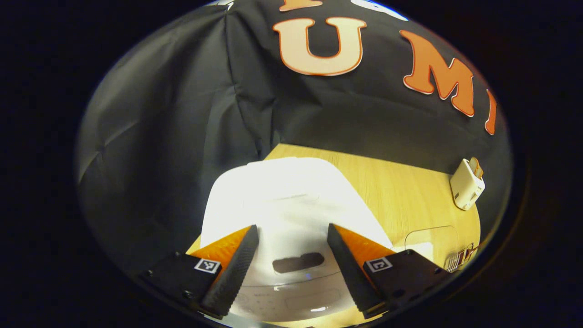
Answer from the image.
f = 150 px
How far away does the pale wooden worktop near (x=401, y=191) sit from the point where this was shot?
42.6 centimeters
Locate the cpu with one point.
I'd need a view that shows the cpu, and this one doesn't.
